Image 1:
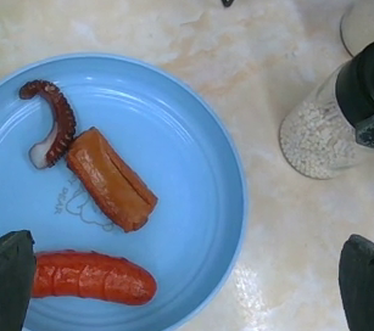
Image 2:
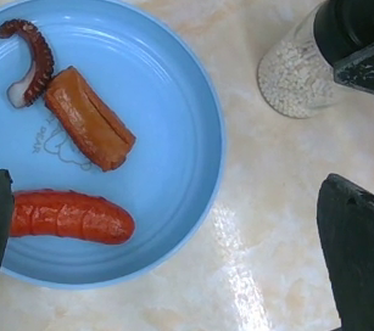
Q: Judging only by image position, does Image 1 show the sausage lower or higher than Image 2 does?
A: Lower
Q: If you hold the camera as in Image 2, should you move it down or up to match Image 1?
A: Up
